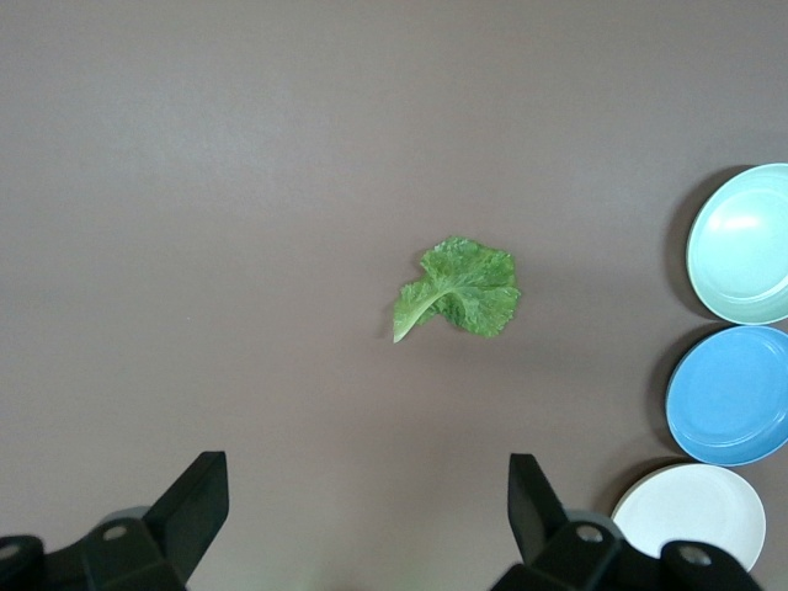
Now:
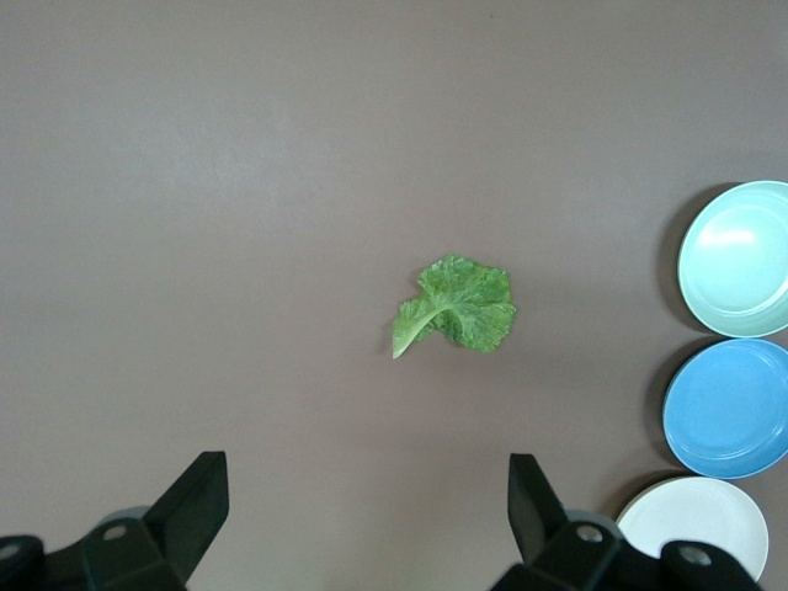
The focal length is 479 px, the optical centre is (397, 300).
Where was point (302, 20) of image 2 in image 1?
out of view
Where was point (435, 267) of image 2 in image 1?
[438, 249]
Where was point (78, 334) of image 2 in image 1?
[65, 315]
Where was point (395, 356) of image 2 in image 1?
[396, 340]
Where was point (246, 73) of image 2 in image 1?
[242, 40]
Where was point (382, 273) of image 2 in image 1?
[383, 255]
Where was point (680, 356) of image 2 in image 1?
[685, 342]
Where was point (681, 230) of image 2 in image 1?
[691, 214]
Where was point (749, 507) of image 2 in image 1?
[748, 495]
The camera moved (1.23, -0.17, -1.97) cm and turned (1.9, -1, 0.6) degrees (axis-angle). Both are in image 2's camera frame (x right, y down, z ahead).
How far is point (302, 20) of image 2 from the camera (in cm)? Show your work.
Match in image 1: out of view, so can't triangulate
Depth by eye ≈ 55.4 cm
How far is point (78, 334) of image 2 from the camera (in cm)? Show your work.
Match in image 1: (65, 315)
Lens distortion: small
With the camera's turn undone = (65, 315) rotated by (-1.9, 1, -0.6) degrees = (77, 334)
Disparity in x = 77 - 78 = -1 px, too small to triangulate
Depth by eye ≈ 60.4 cm
